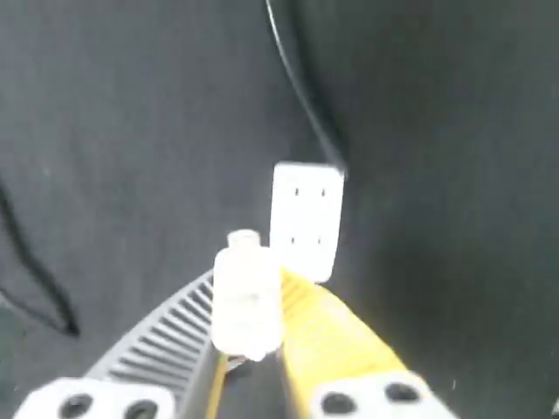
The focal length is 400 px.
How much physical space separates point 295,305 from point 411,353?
0.13 metres

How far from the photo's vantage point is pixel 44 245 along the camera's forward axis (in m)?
0.20

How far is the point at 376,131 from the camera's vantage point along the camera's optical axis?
0.19m

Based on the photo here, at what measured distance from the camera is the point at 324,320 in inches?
3.89

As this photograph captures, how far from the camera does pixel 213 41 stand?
180mm

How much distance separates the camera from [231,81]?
0.602 feet

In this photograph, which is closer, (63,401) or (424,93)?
(63,401)

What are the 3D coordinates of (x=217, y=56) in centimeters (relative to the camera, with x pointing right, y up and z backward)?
(-2.4, 6.8, -18.1)

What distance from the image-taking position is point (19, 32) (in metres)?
0.18

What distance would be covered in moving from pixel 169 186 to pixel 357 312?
0.375 ft

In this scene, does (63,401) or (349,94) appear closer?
(63,401)

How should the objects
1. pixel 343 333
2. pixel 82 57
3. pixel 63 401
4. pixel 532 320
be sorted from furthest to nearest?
pixel 532 320 > pixel 82 57 > pixel 343 333 > pixel 63 401

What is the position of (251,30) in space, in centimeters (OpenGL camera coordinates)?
(-0.8, 7.8, -17.9)

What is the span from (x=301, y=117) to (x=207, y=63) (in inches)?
1.96

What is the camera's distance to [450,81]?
184 millimetres

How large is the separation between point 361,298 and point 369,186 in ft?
0.19

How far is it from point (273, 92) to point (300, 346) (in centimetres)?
12.5

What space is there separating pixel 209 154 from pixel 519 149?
0.15 m

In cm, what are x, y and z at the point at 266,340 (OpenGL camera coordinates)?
(-0.1, -3.1, -9.1)

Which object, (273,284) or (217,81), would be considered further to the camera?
(217,81)

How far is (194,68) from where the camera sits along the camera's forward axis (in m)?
0.18

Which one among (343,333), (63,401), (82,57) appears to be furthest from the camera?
(82,57)

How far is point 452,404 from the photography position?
216mm
